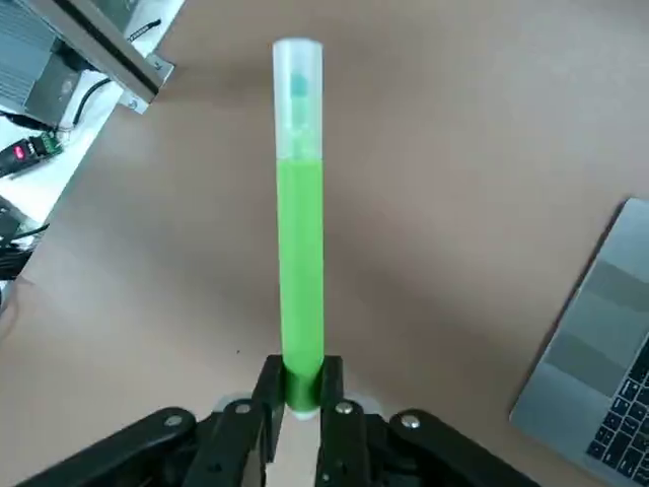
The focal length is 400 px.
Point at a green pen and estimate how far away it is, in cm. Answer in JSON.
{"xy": [296, 56], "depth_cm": 11.6}
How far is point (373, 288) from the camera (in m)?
0.477
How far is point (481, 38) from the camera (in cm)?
48.6
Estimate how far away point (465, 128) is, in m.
0.481
